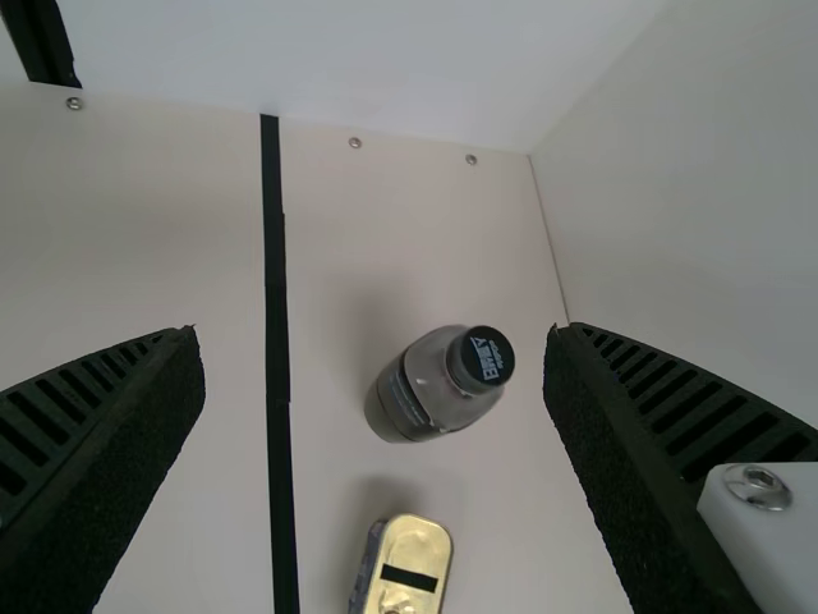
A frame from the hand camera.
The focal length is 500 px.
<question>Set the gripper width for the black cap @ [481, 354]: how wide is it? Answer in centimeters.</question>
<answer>4.1cm</answer>
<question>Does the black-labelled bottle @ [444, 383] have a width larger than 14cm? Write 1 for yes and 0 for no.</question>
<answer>0</answer>
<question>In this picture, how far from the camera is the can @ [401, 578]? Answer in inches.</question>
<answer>13.8in</answer>
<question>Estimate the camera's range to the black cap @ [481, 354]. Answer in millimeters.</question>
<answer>301mm</answer>
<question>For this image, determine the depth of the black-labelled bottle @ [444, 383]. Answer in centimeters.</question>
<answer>31.3cm</answer>
